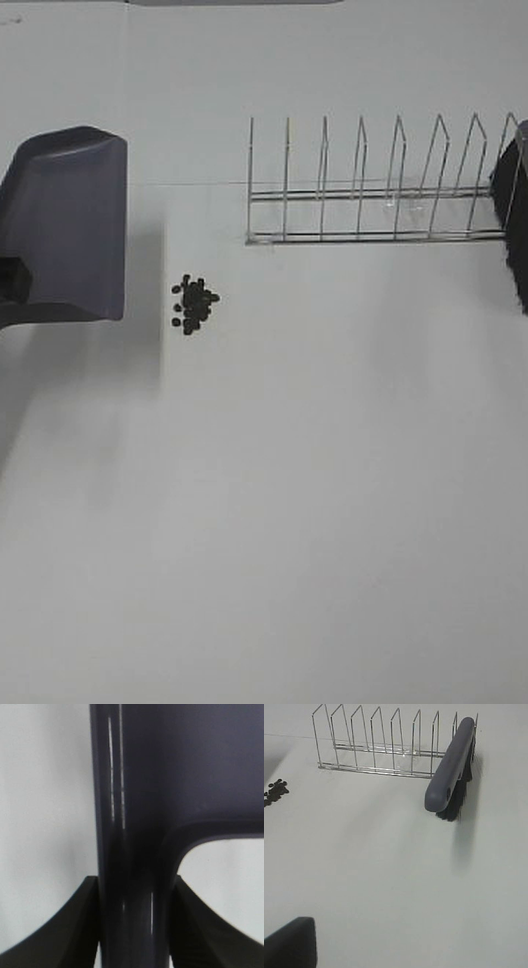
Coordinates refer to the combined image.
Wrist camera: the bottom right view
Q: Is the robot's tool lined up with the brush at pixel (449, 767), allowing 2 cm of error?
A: No
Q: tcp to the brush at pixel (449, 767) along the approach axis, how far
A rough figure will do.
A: ~14 in
